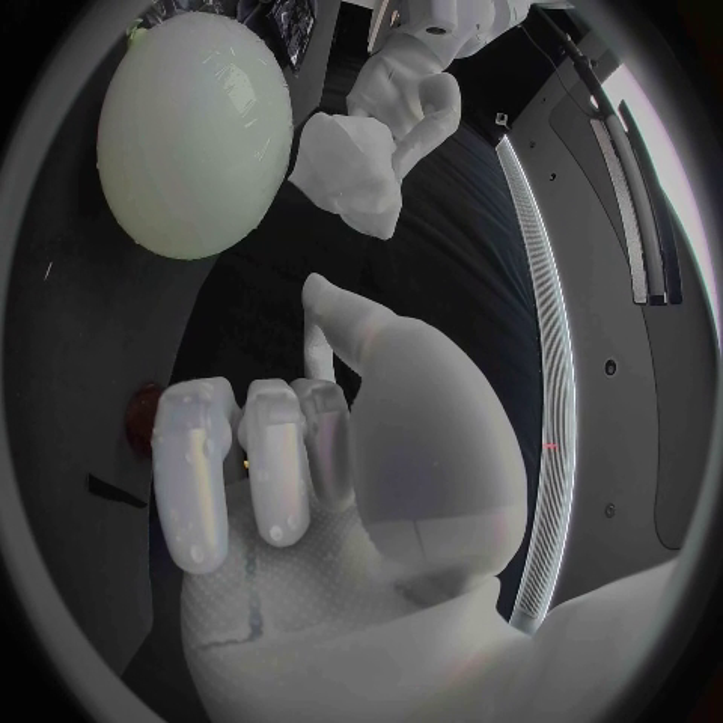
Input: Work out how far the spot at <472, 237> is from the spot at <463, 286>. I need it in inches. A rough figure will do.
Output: ~14 inches
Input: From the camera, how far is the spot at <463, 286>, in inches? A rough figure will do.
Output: ~35 inches
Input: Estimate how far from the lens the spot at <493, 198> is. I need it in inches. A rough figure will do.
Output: ~48 inches
